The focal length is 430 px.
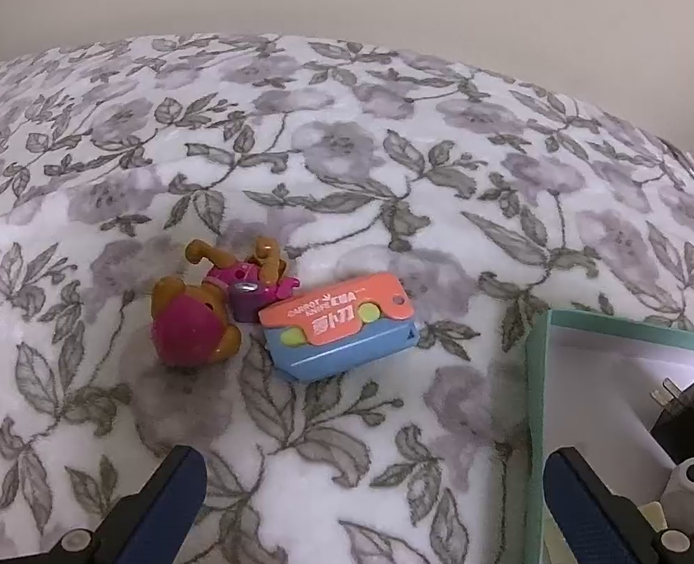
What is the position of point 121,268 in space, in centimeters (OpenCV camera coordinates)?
(-13.3, -1.1, 23.0)

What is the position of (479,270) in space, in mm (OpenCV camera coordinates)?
(74, -7, 234)

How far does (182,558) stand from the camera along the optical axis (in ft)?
0.47

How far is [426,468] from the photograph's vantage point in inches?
6.74

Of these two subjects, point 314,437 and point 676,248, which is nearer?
point 314,437

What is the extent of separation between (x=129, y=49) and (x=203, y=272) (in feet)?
1.31

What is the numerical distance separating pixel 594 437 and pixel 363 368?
0.12 m

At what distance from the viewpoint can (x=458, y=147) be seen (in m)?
0.30

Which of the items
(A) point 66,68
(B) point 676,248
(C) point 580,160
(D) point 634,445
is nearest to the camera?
(D) point 634,445

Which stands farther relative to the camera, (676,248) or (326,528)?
(676,248)

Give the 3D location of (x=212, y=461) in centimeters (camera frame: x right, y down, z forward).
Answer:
(-6.0, 7.7, 17.0)

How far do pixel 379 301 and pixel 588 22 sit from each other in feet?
1.23

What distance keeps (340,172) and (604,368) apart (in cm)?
19.9

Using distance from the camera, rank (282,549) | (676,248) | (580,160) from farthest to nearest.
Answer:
(580,160) → (676,248) → (282,549)

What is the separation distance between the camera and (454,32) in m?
0.38

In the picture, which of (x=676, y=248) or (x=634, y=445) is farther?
(x=676, y=248)

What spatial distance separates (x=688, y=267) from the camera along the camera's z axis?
0.25m

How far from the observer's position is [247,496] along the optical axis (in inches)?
6.37

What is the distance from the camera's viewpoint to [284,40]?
40.7 cm

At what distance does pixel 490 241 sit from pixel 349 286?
9.9 cm

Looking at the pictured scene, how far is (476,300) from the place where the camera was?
222 millimetres

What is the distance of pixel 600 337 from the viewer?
0.20 metres

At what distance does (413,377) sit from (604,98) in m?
0.38
